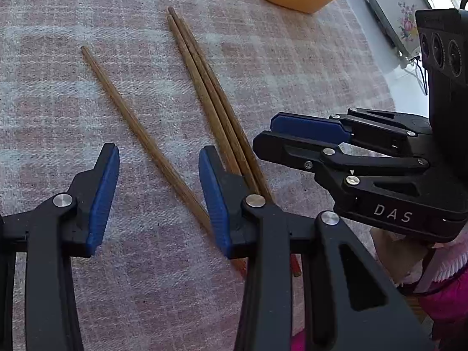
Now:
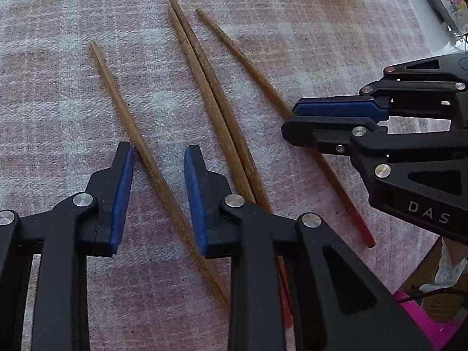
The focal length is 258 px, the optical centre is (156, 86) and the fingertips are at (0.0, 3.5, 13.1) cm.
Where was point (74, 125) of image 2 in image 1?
[90, 103]
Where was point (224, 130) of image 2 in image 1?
[214, 114]
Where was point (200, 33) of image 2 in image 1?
[194, 38]
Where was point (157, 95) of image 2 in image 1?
[159, 82]
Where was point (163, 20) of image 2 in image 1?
[162, 24]
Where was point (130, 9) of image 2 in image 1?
[135, 12]
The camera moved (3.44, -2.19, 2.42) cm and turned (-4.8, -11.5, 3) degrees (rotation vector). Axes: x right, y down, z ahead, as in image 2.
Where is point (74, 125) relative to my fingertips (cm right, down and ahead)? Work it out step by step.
Same point in image 1: (90, 103)
Lens distortion: small
With the camera's turn undone = (90, 103) rotated by (4.8, 11.5, -3) degrees = (144, 83)
Shift in x = 144 - 74 = 70 px
Pixels from centre = 144 - 156 = -12 px
Depth = (focal length * move right - pixels from centre * move ahead) / shift = (258 * 3.44 - (-12) * 2.42) / 70 = (887.52 - (-29.04)) / 70 = 916.56 / 70 = 13.1 cm
Right of the camera: about -4.3 cm
Down from the camera: about 2.1 cm
From the fingertips = (right, down, depth) - fingertips = (-4.3, 2.1, 13.1) - (0.0, 3.5, 13.1) = (-4.3, -1.4, 0.0) cm
Between the fingers? maybe
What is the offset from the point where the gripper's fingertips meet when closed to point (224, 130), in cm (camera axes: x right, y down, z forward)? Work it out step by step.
Same point in image 1: (214, 114)
Lens distortion: small
With the camera's turn undone = (214, 114) rotated by (4.8, 11.5, -3) degrees = (272, 89)
Shift in x = 272 - 224 = 48 px
Pixels from centre = 272 - 156 = 116 px
Depth = (focal length * move right - pixels from centre * move ahead) / shift = (258 * 3.44 - 116 * 2.42) / 48 = (887.52 - 280.72) / 48 = 606.8 / 48 = 12.6 cm
Right of the camera = (x - centre x) * depth / focal length = (224 - 156) * 12.6 / 258 = 3.3 cm
Down from the camera = (y - centre y) * depth / focal length = (130 - 86) * 12.6 / 258 = 2.1 cm
From the fingertips = (right, down, depth) - fingertips = (3.3, 2.1, 12.6) - (0.0, 3.5, 13.1) = (3.3, -1.4, -0.5) cm
Between the fingers? maybe
